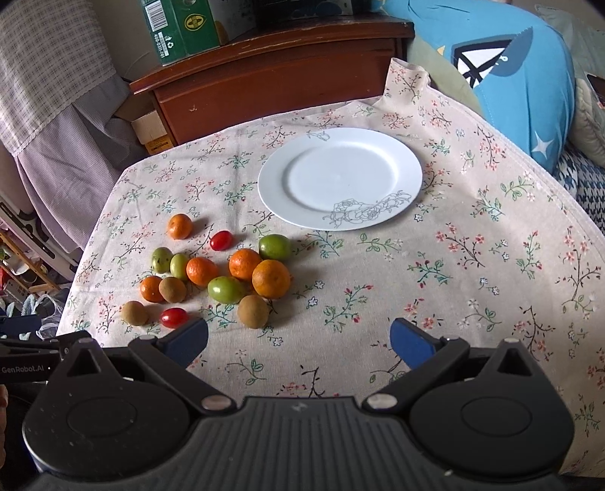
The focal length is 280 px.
Looking through the camera, the spot at column 388, row 348 is about 20.8 cm away.
The segment joining the spot at column 338, row 101 and the spot at column 419, row 90 has a length of 15.0 cm.
The spot at column 449, row 58 appears at a camera distance of 25.5 cm.
With the spot at column 213, row 219 set to zero depth, the spot at column 213, row 133 sits at 14.3 cm.
